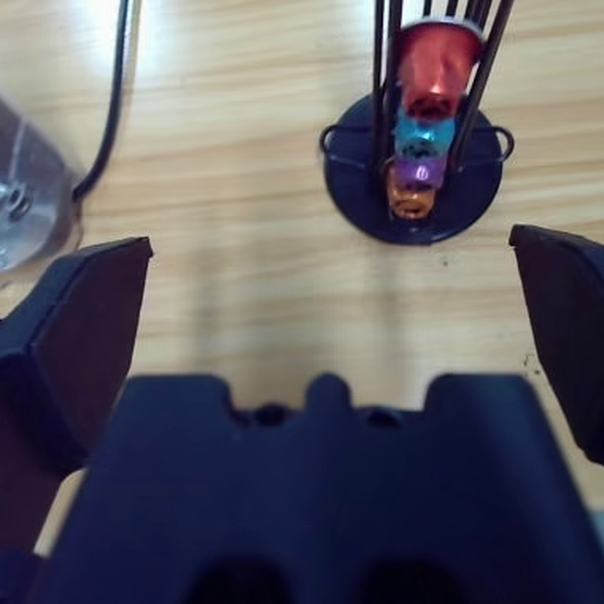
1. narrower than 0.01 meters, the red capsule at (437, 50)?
no
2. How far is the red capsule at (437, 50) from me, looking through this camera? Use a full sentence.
The red capsule at (437, 50) sits 164 millimeters from the camera.
